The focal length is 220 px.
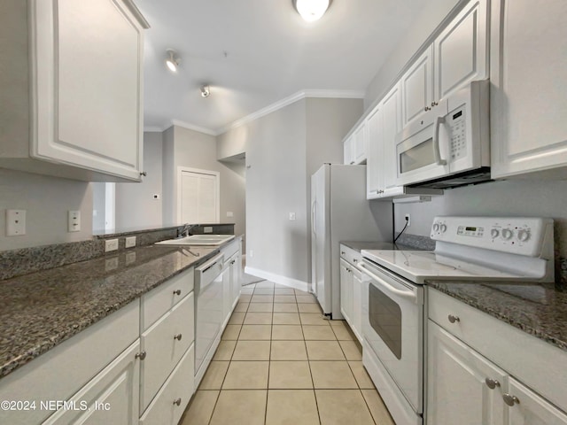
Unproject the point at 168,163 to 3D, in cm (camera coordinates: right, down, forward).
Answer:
(-242, -104, 462)

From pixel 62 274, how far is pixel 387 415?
6.11 ft

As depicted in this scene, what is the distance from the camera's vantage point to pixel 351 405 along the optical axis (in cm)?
135

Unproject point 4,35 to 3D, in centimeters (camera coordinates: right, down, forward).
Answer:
(-96, -61, 75)

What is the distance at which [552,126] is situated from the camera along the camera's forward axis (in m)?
0.79

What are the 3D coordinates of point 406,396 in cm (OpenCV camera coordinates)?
(62, 93, 110)

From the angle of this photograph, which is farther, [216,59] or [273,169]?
[273,169]

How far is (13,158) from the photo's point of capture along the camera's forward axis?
0.80 metres

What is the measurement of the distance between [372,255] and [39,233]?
73.7 inches

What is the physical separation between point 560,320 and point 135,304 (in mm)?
1347

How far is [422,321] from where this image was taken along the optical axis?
1.02 meters

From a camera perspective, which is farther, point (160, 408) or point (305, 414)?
point (305, 414)

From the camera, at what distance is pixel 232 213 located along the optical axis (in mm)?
5438

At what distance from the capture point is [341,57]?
260cm

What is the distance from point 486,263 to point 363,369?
1.13m

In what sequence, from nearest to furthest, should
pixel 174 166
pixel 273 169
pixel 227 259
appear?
pixel 227 259, pixel 273 169, pixel 174 166

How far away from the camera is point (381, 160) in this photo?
79.4 inches

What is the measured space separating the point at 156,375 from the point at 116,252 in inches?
37.6

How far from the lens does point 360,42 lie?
237cm

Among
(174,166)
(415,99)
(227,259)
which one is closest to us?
(415,99)

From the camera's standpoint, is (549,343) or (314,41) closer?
(549,343)

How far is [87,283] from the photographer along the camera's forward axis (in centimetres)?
86

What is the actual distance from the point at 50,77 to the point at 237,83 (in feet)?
8.83
